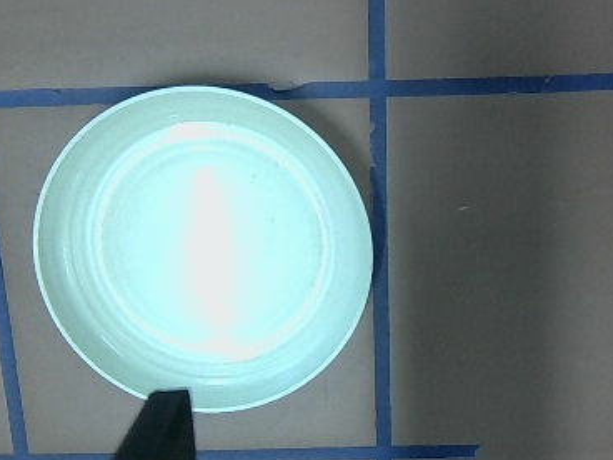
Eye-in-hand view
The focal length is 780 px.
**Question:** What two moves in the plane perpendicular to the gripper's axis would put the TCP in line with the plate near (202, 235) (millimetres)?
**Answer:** Left by 119 mm, down by 34 mm

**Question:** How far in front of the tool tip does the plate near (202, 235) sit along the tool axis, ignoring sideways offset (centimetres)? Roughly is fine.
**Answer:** About 31 cm

